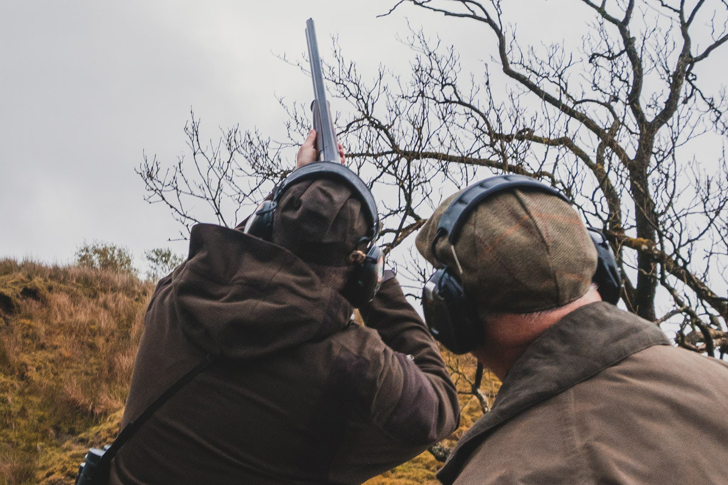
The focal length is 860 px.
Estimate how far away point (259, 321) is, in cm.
120.1
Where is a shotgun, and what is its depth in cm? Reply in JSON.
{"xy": [320, 102], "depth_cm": 202.6}
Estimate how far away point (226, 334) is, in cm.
120.9
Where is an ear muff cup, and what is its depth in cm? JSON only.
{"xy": [451, 313], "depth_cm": 105.7}
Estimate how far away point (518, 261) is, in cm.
99.0
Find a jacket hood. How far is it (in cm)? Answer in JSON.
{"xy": [248, 295], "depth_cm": 122.4}
